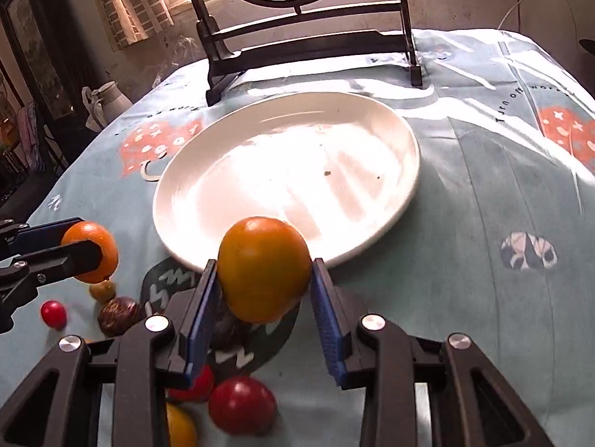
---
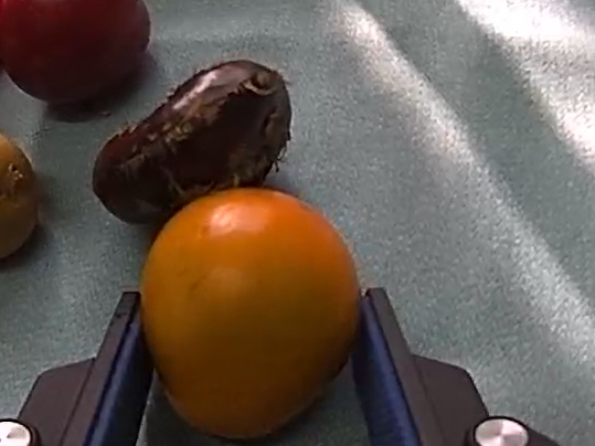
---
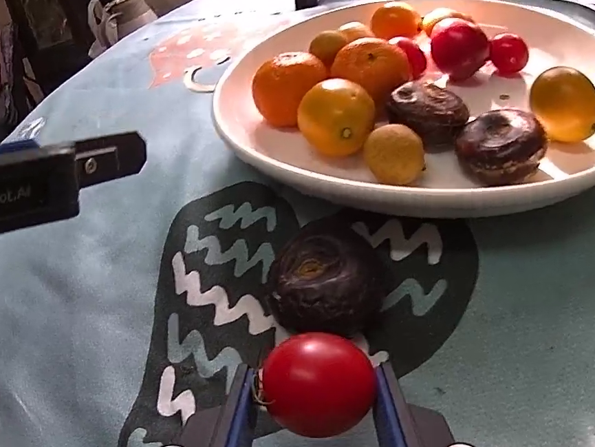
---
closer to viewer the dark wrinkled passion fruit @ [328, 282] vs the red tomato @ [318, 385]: the red tomato
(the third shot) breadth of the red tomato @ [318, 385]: 3.1 centimetres
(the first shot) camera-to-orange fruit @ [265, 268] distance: 10.0 centimetres
